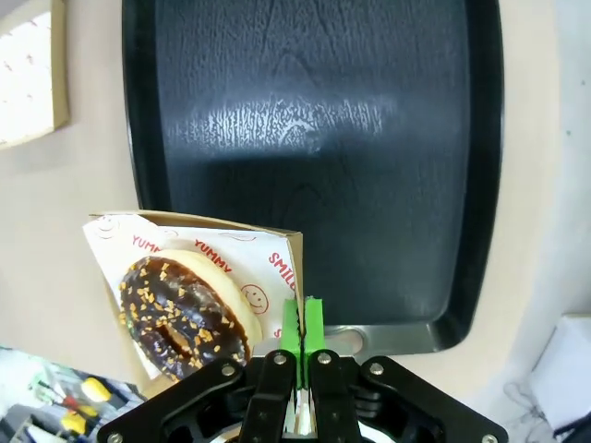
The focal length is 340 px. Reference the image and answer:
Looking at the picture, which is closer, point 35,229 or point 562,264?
point 35,229

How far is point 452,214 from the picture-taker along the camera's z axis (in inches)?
10.30

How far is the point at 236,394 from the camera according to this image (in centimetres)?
9.2

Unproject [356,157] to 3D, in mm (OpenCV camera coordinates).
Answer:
(44, -55, 250)

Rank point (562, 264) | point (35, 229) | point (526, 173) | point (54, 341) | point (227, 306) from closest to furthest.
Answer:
point (227, 306), point (526, 173), point (35, 229), point (54, 341), point (562, 264)

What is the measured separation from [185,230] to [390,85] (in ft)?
0.593

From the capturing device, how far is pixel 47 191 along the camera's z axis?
28.4cm

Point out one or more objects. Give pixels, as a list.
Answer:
- box [214,222]

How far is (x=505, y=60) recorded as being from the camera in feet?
0.701

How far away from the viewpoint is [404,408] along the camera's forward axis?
3.25 inches

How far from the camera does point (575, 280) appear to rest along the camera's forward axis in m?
1.171

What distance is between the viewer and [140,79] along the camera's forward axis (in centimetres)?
22.6

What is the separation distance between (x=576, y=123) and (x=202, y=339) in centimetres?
137.3

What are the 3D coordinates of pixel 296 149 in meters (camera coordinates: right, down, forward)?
(-0.002, -0.061, 0.251)

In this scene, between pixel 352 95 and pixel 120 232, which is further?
pixel 352 95

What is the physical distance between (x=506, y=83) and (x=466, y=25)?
0.191 feet

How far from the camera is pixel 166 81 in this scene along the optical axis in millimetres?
238

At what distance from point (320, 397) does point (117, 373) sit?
1.349 ft
